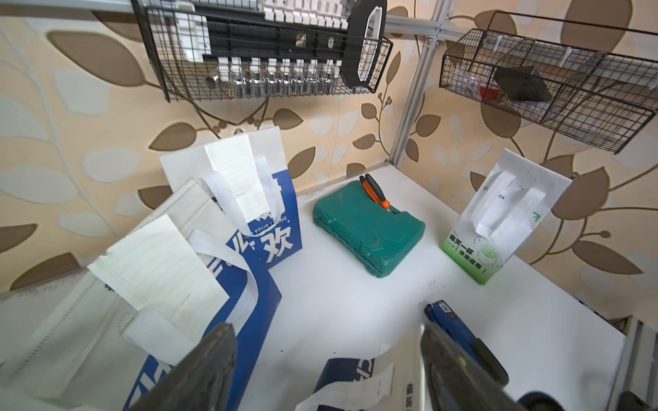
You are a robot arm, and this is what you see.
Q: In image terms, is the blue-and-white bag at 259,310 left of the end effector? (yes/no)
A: yes
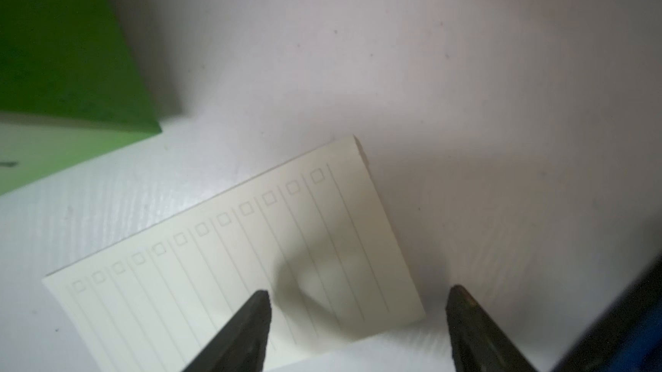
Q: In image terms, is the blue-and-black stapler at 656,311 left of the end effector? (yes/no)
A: no
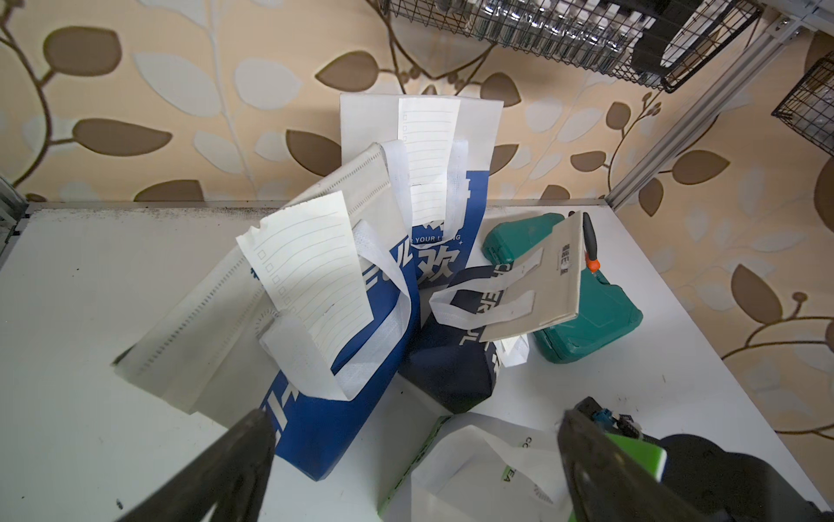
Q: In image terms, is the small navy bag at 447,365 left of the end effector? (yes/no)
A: no
